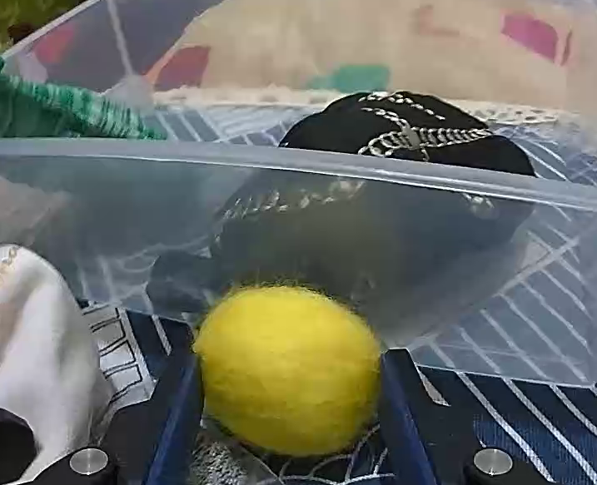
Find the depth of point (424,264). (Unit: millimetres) 116 mm
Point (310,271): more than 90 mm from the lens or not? yes
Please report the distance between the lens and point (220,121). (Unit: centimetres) 27.0 cm
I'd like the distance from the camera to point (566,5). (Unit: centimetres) 19.3 cm
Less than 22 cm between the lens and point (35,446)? yes
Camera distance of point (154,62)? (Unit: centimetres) 27.9 cm
